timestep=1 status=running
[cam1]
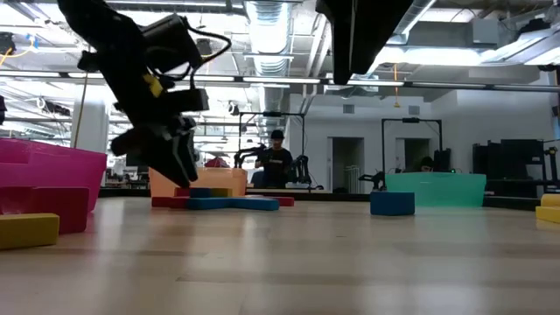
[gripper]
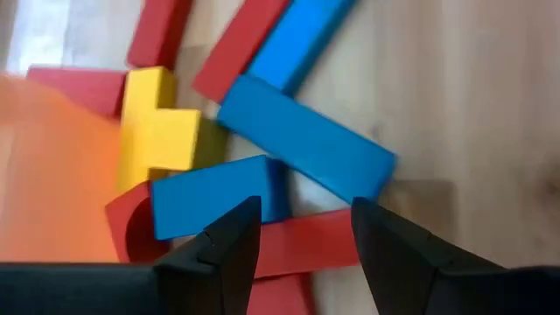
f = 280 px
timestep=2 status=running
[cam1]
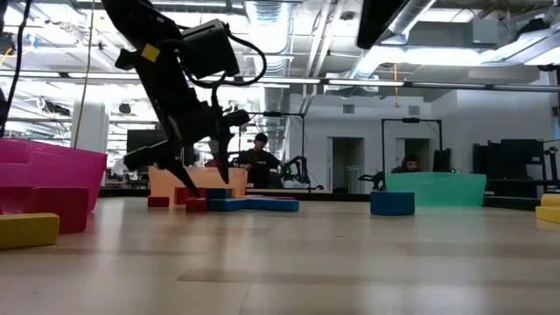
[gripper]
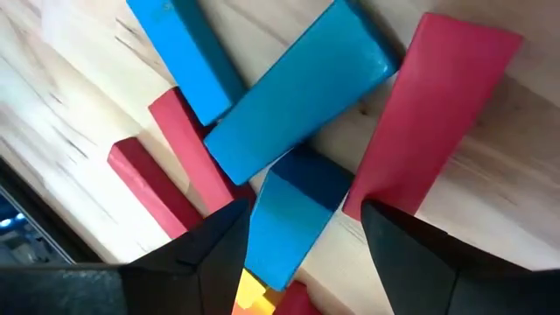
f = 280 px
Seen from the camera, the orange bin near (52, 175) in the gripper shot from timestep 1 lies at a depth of 13.2 cm.
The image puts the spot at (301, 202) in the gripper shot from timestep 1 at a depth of 14.6 cm.
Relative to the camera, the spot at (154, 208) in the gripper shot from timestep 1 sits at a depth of 14.2 cm.
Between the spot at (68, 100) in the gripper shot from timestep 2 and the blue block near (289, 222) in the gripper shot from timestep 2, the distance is 21.1 cm.
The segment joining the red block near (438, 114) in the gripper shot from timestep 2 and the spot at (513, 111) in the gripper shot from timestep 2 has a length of 2.6 cm.
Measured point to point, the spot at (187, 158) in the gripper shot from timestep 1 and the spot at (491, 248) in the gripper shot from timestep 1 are 14.1 cm apart.
